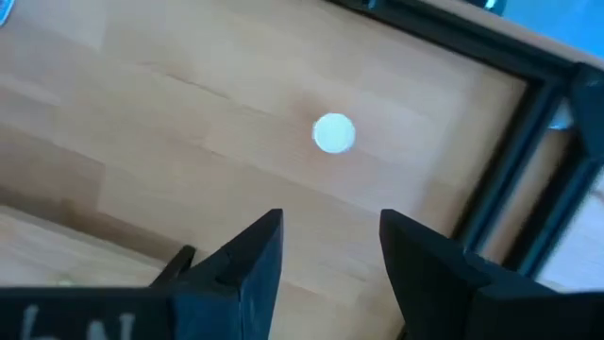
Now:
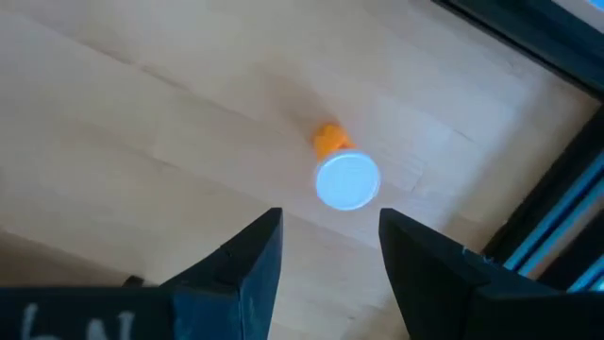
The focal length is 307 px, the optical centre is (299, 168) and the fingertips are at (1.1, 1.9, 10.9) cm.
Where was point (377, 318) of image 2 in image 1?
[384, 279]
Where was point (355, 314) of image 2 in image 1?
[364, 275]
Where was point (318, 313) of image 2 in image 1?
[332, 274]
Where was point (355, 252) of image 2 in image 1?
[359, 217]
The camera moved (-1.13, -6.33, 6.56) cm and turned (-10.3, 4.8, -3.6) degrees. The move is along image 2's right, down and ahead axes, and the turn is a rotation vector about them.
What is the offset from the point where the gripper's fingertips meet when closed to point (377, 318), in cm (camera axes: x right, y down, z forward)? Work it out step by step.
In image 1: (384, 279)
Lens distortion: small
Corrected for the turn = (384, 279) rotated by (10.3, -4.8, 3.6) degrees = (349, 222)
Shift in y = 222 - 318 = -96 px
Pixels from centre = 222 - 168 = 54 px
Depth = (focal length * move down - pixels from centre * move ahead) / shift = (307 * (-6.33) - 54 * 6.56) / (-96) = (-1943.31 - 354.24) / (-96) = -2297.55 / (-96) = 23.9 cm
Right of the camera ≈ 6.1 cm
Down from the camera ≈ 11.9 cm
From the fingertips = (right, down, depth) - fingertips = (6.1, 11.9, 23.9) - (1.1, 1.9, 10.9) = (5.0, 10.0, 13.0) cm
Is that point where the fingertips would close? no
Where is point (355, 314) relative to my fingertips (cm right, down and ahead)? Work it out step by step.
In image 1: (364, 275)
Lens distortion: small
Corrected for the turn = (364, 275) rotated by (10.3, -4.8, 3.6) degrees = (330, 218)
Shift in y = 218 - 314 = -96 px
Pixels from centre = 218 - 168 = 50 px
Depth = (focal length * move down - pixels from centre * move ahead) / shift = (307 * (-6.33) - 50 * 6.56) / (-96) = (-1943.31 - 328) / (-96) = -2271.31 / (-96) = 23.7 cm
Right of the camera = (x - centre x) * depth / focal length = (355 - 299) * 23.7 / 307 = 4.3 cm
Down from the camera = (y - centre y) * depth / focal length = (314 - 168) * 23.7 / 307 = 11.3 cm
From the fingertips = (right, down, depth) - fingertips = (4.3, 11.3, 23.7) - (1.1, 1.9, 10.9) = (3.2, 9.4, 12.8) cm
Is that point where the fingertips would close? no
